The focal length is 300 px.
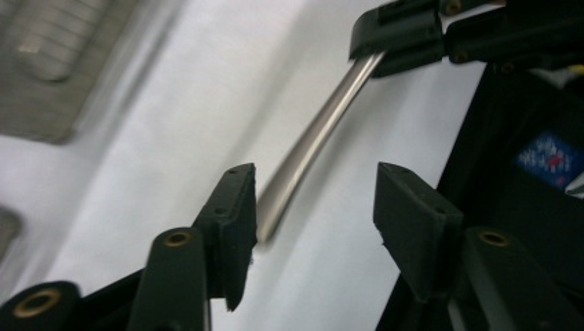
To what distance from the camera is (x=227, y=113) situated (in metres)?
0.202

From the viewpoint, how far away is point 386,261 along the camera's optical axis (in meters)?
0.207

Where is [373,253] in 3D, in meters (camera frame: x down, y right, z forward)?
(0.060, 0.057, 0.206)

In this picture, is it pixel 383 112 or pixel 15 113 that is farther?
pixel 383 112

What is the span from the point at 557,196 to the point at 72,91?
369mm

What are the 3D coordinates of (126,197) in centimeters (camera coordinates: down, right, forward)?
(2.1, -10.7, 19.2)

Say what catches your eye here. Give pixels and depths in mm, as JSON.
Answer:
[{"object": "metal utensil", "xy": [313, 141], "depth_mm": 140}]

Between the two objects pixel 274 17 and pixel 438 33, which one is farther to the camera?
pixel 274 17

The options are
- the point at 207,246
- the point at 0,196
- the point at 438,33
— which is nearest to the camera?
the point at 207,246

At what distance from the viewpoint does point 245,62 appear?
205 millimetres

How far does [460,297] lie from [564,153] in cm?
28.2

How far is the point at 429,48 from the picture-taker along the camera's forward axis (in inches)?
5.42

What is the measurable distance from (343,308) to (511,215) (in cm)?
17.0

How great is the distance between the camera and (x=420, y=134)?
21.4 centimetres

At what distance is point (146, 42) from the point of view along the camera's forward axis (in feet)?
0.653

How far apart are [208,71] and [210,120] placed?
3.4 centimetres

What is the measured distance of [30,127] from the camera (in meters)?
0.155

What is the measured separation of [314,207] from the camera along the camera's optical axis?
204 millimetres
